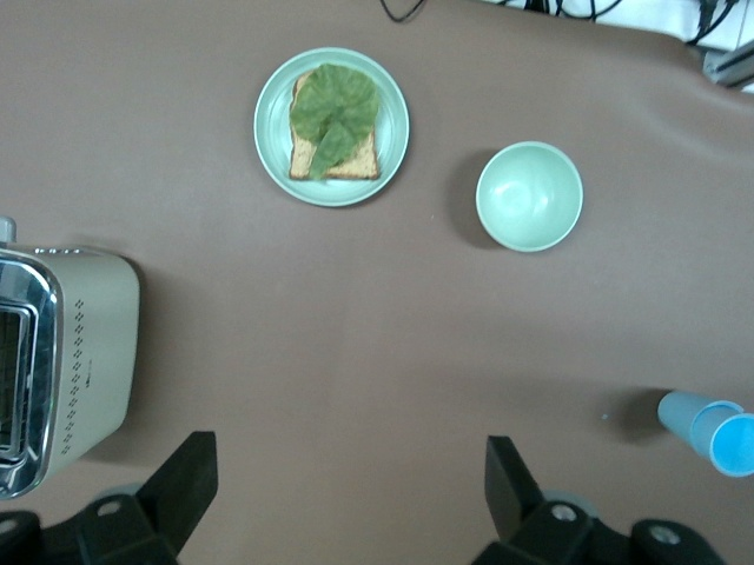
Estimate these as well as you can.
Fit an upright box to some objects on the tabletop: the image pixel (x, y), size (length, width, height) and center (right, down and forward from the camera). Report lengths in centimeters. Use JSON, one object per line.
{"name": "mint green plate", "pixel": [272, 139], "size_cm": [19.8, 19.7, 1.9], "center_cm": [-5.8, -20.1, 60.0]}
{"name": "mint green bowl", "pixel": [529, 195], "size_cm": [13.5, 12.7, 4.7], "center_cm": [19.5, -11.1, 59.8]}

